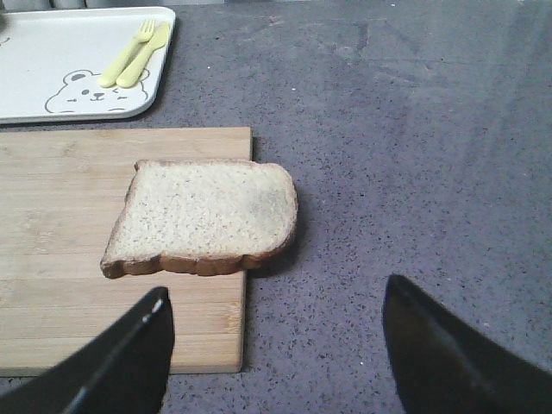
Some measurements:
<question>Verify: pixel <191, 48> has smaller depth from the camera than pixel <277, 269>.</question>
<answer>No.</answer>
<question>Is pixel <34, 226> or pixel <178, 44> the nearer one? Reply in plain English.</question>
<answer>Pixel <34, 226>, it seems.</answer>
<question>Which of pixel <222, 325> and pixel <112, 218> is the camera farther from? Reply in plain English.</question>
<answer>Pixel <112, 218> is farther.</answer>
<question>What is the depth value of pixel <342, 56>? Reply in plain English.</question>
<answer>Close to 0.560 meters.</answer>
